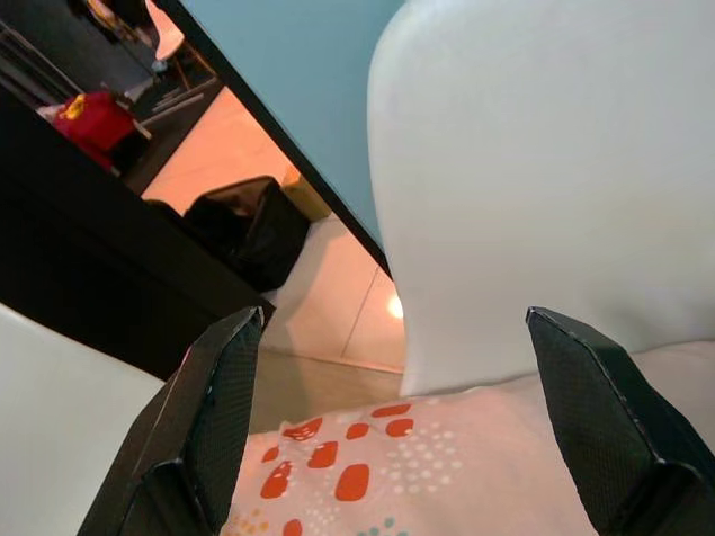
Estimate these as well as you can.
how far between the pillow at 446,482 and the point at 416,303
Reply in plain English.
The distance separating the pillow at 446,482 and the point at 416,303 is roughly 18.5 cm.
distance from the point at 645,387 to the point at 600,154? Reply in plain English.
A straight line from the point at 645,387 to the point at 600,154 would be 27.3 cm long.
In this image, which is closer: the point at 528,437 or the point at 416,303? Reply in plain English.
Of the point at 528,437 and the point at 416,303, the lower depth value goes to the point at 528,437.
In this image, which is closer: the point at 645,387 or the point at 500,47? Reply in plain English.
In this photo, of the point at 645,387 and the point at 500,47, the one closer to the camera is the point at 645,387.
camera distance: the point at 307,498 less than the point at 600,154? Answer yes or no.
no
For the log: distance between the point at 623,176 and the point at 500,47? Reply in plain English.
The vector from the point at 623,176 to the point at 500,47 has a length of 12.0 cm.
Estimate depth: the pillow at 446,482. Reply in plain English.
The depth of the pillow at 446,482 is 32.3 cm.
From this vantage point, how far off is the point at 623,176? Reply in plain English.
From where the picture was taken, the point at 623,176 is about 30.4 cm away.
